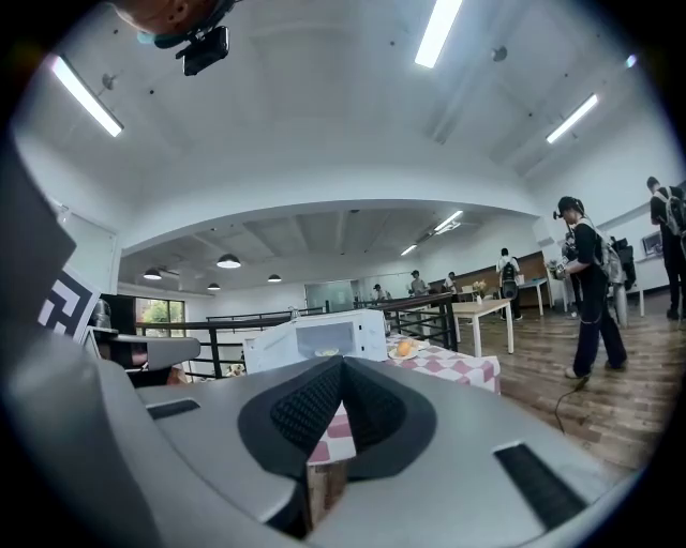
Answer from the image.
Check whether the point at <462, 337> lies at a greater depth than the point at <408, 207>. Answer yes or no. yes
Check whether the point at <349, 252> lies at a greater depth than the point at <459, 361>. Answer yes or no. yes
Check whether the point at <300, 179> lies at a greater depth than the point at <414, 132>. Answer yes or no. no
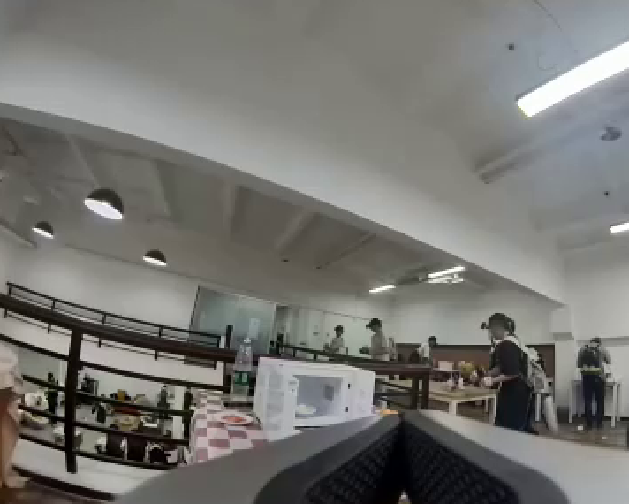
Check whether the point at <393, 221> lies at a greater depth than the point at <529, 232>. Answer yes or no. no
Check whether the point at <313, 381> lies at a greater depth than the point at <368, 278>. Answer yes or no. no
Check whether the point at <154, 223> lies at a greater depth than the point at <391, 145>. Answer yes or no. yes
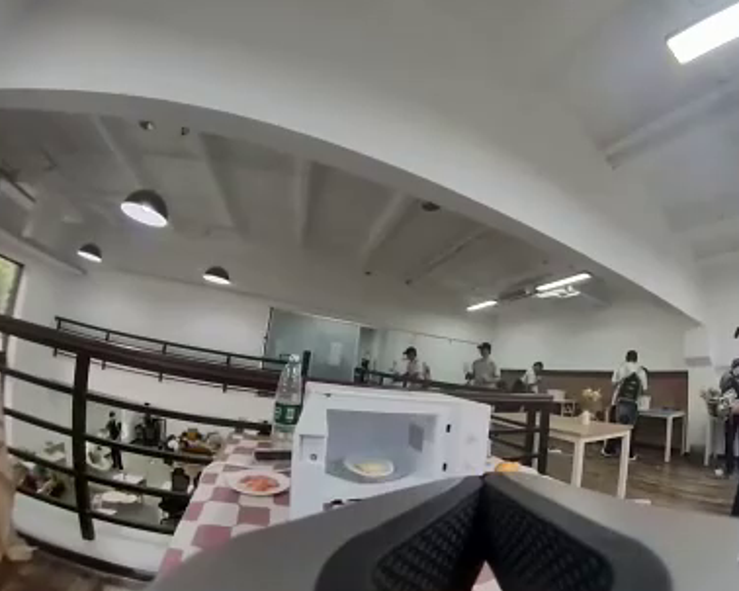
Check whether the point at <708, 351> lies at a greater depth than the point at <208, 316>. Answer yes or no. no
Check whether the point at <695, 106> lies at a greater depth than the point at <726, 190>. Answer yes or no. no
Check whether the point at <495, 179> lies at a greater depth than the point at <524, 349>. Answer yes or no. no
